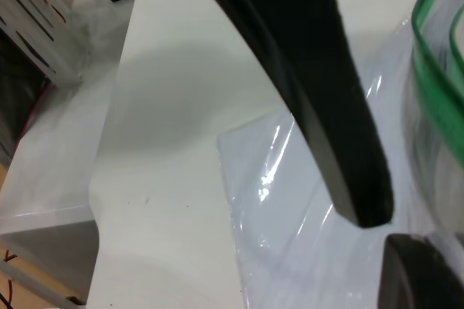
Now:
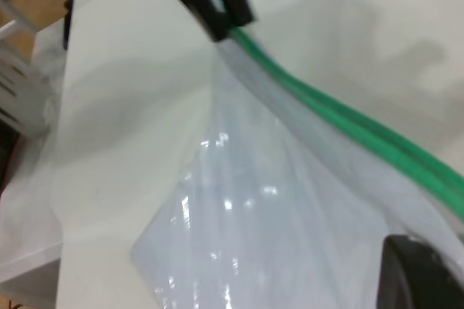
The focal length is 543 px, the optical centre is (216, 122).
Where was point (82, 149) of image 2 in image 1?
[134, 139]
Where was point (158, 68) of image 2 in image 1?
[236, 65]
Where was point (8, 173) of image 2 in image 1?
[31, 118]
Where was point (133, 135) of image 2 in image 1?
[196, 139]
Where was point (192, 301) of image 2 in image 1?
out of view
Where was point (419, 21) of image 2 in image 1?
out of view
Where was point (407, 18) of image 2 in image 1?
out of view
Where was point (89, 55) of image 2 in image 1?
[154, 28]
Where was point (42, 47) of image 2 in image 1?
out of view
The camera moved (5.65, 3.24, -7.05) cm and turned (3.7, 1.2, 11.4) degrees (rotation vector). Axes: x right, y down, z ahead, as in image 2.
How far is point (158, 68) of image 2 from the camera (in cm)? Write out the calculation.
Same point in image 1: (236, 65)
Lens distortion: small
With the camera's turn undone = (236, 65) rotated by (-3.7, -1.2, -11.4) degrees = (216, 98)
Shift in x = 216 - 158 = 58 px
Pixels from centre = 216 - 216 = 0 px
Depth = (focal length × move right - pixels from centre × move ahead) / shift = (543 × 5.65 - 0 × (-7.05)) / 58 = (3067.95 - 0) / 58 = 3067.95 / 58 = 52.9 cm
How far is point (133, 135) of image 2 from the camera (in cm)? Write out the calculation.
Same point in image 1: (196, 139)
Lens distortion: small
With the camera's turn undone = (196, 139) rotated by (-3.7, -1.2, -11.4) degrees = (192, 179)
Shift in x = 192 - 133 = 59 px
Pixels from centre = 192 - 216 = -24 px
Depth = (focal length × move right - pixels from centre × move ahead) / shift = (543 × 5.65 - (-24) × (-7.05)) / 59 = (3067.95 - 169.2) / 59 = 2898.75 / 59 = 49.1 cm
